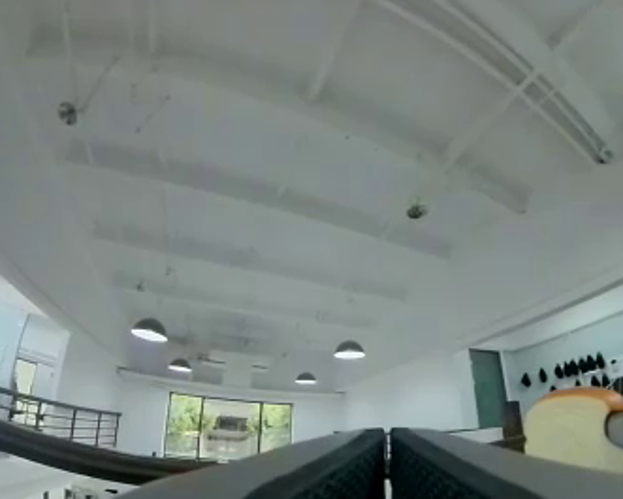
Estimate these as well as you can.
Question: I'm trying to tell which is farther from the camera, pixel (490, 49) or pixel (290, 351).
Answer: pixel (290, 351)

Question: I'm trying to tell which is farther from the camera, pixel (364, 168) or pixel (575, 117).
Answer: pixel (364, 168)

Question: Give me the depth of pixel (390, 194). In feet, please. Number only.
Answer: 11.1

Question: Report the depth value at pixel (140, 439). In feet, please. Number only.
Answer: 17.6

Question: How much distance separates the camera from pixel (452, 307) (feet)? Number only.
Answer: 13.2

